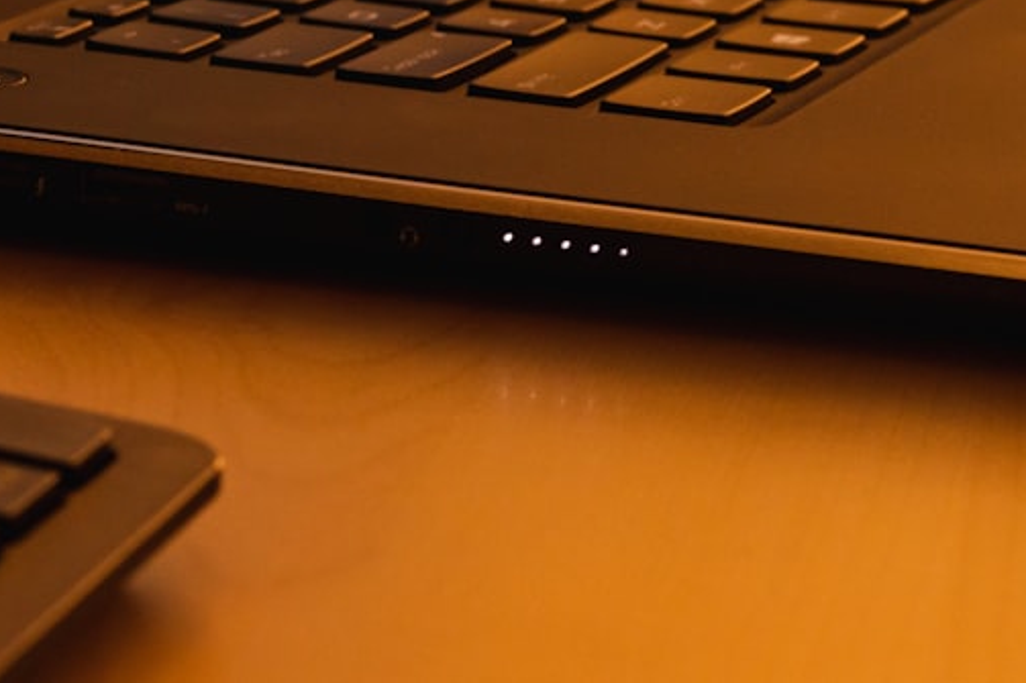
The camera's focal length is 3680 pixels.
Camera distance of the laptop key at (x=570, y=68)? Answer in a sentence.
The distance between the camera and the laptop key at (x=570, y=68) comes out to 0.479m.

